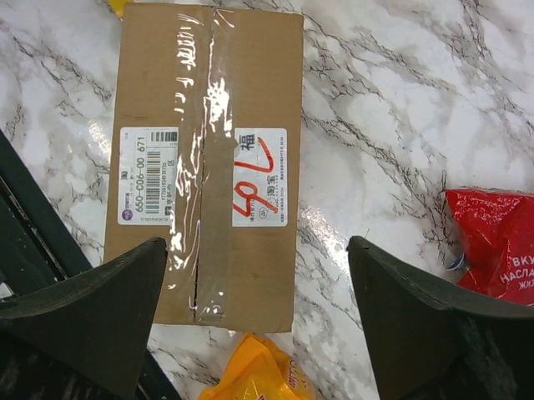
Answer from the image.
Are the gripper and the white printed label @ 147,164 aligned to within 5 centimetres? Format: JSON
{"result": false}
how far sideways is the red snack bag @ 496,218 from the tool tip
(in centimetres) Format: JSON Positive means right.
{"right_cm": 20.7}
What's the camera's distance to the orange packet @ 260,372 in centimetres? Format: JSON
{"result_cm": 28.8}
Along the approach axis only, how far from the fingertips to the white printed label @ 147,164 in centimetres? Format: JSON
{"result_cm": 10.3}
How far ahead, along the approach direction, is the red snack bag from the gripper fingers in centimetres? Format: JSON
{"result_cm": 9.0}
